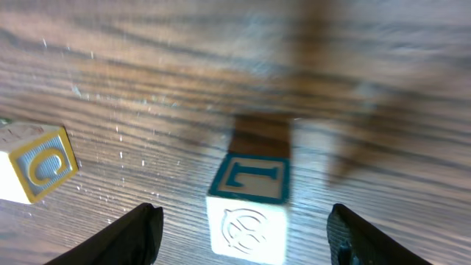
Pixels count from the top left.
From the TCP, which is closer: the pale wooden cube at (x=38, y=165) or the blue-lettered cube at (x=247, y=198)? the blue-lettered cube
